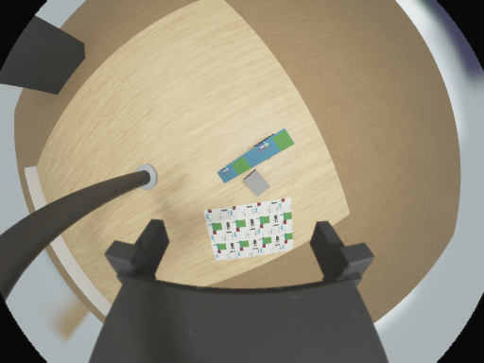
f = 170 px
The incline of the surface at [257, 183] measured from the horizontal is 0°.
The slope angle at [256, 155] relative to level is 35°.
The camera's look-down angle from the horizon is 80°.
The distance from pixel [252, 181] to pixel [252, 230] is 17.8 centimetres.
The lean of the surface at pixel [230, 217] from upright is 90°.
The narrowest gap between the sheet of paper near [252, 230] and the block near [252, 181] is 2.8 centimetres.
